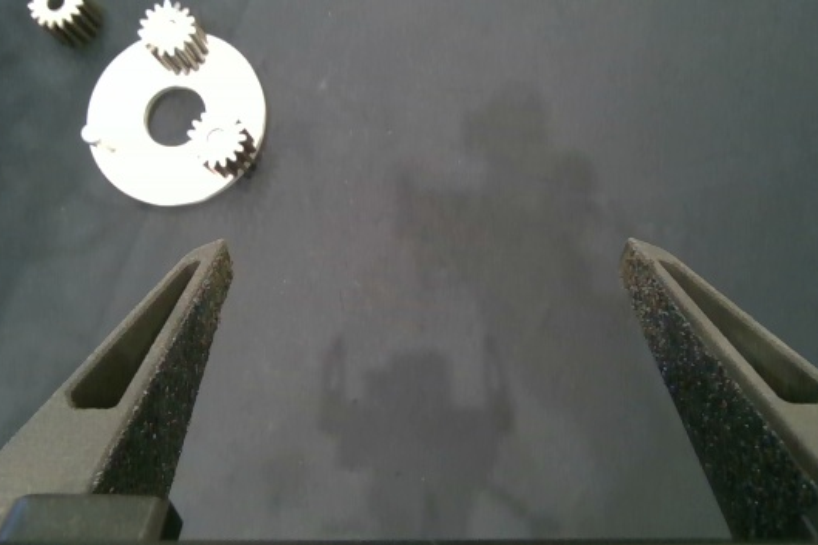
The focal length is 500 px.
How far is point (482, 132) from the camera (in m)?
0.369
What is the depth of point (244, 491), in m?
0.346
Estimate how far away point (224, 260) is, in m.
0.119
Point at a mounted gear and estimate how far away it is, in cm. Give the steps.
Position in the image: (223, 139)
Endpoints: (201, 118), (244, 170)
Size in the image = √((244 - 201)² + (170 - 118)²) = 67 px
Real size ≈ 4.5 cm
Depth = focal length × real size / size in the image = 500 × 4.5 / 67 = 33.6 cm
